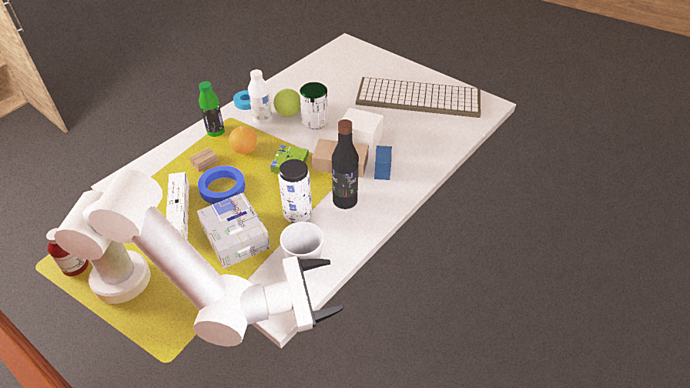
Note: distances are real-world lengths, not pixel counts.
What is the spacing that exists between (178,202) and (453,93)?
839 millimetres

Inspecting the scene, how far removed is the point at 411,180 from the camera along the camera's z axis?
4.142 feet

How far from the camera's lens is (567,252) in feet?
6.406

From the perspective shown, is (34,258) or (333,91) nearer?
(333,91)

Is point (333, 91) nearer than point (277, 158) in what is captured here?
No

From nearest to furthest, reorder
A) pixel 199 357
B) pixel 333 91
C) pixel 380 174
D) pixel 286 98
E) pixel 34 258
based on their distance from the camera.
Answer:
pixel 380 174 < pixel 286 98 < pixel 333 91 < pixel 199 357 < pixel 34 258

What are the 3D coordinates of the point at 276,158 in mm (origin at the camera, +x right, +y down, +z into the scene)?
(-174, -90, 1279)

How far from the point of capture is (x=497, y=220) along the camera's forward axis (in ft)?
6.771

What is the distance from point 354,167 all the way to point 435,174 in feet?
0.876

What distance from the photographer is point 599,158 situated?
91.44 inches

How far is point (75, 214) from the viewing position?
886mm

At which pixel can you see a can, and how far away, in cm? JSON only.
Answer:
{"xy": [314, 105], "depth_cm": 133.8}

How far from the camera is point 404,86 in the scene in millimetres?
1516

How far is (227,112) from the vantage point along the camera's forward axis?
4.770 ft

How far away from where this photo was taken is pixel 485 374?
1.614 metres

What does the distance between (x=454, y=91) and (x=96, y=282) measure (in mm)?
1066

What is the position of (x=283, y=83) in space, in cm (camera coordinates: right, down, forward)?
(-18.8, -33.9, 155.6)

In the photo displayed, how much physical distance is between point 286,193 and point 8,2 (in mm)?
1712

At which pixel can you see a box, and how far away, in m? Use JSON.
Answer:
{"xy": [365, 128], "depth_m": 1.284}
